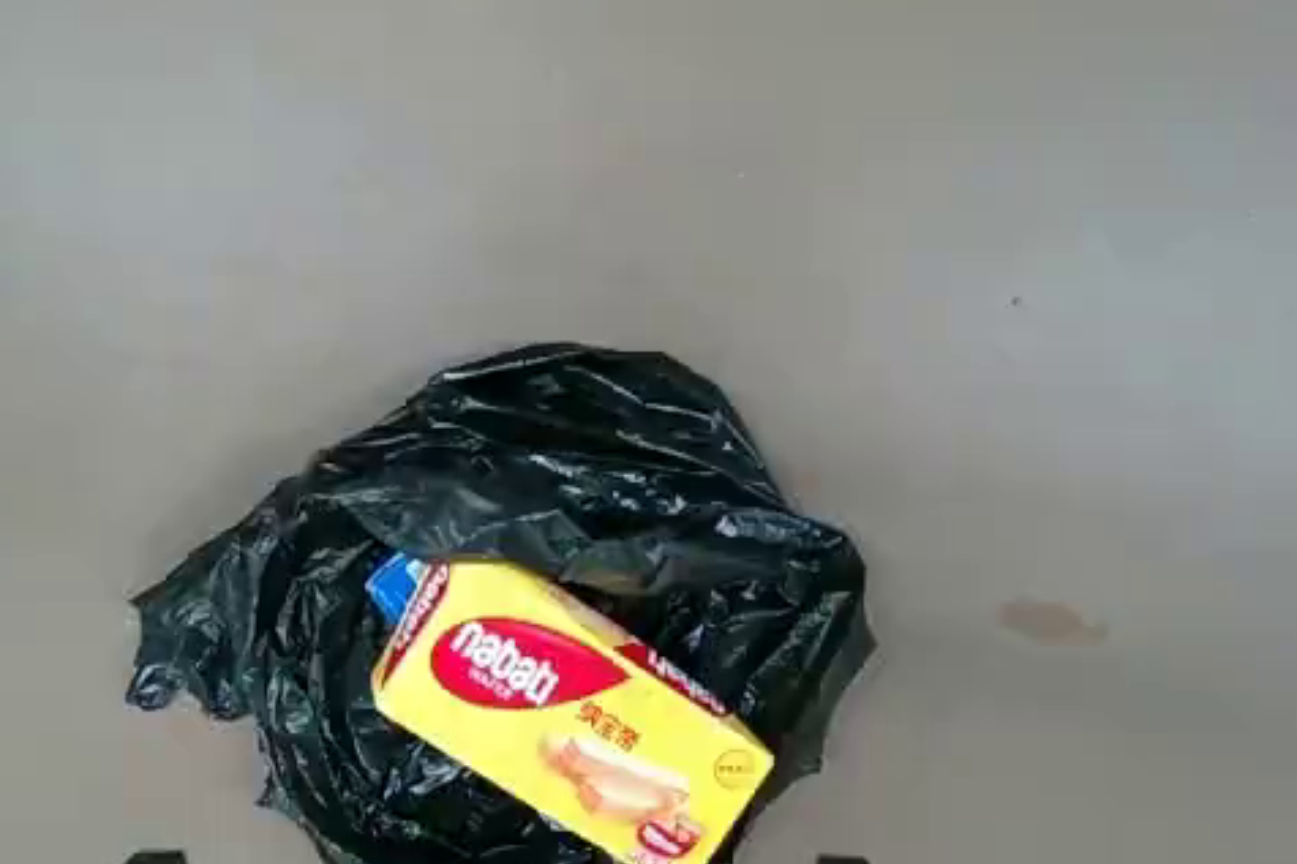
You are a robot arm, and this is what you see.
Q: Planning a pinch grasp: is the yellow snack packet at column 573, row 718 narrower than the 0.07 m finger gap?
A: No
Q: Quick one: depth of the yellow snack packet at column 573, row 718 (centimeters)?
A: Roughly 55.0 cm from the viewpoint.
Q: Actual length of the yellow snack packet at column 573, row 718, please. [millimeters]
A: I'd guess 211 mm.
